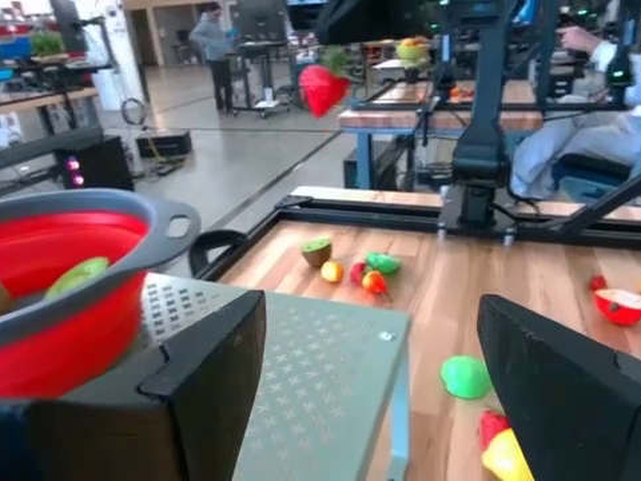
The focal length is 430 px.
Q1. distance from camera to point (206, 39) (millimetres)? Just the number.
A1. 5497

Q2. distance from camera to point (15, 202) (millimetres)? Just the number.
A2. 341

Q3. distance from camera to point (529, 261) (millimetres)? Just the number.
A3. 643

